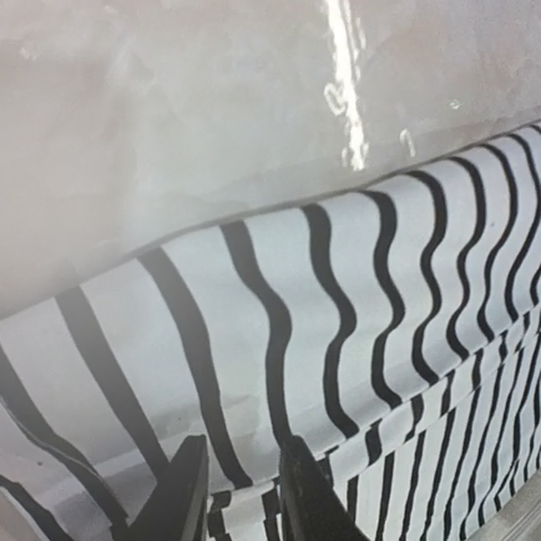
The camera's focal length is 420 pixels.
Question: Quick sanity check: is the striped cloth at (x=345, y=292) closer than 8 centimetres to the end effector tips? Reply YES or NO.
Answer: YES

